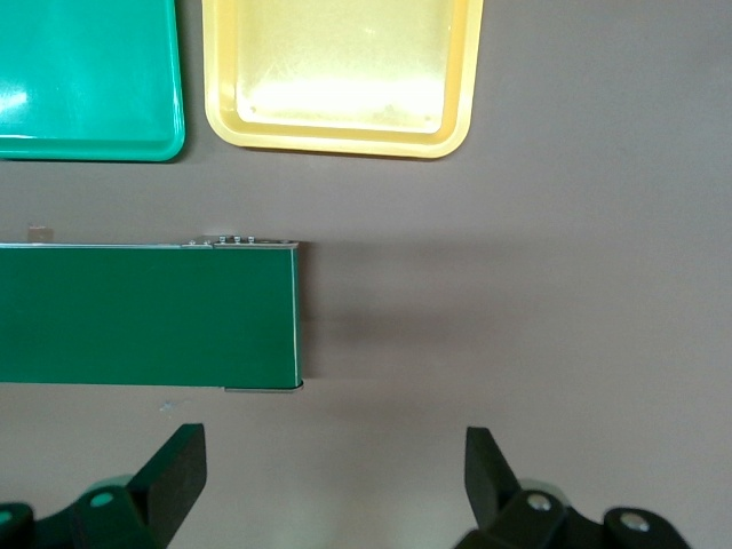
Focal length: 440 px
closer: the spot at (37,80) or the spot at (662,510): The spot at (37,80).
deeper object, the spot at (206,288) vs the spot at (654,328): The spot at (654,328).
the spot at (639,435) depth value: 55 cm.
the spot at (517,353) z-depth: 53 cm.
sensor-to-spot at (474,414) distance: 55 cm.
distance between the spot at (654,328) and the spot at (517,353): 16 cm.
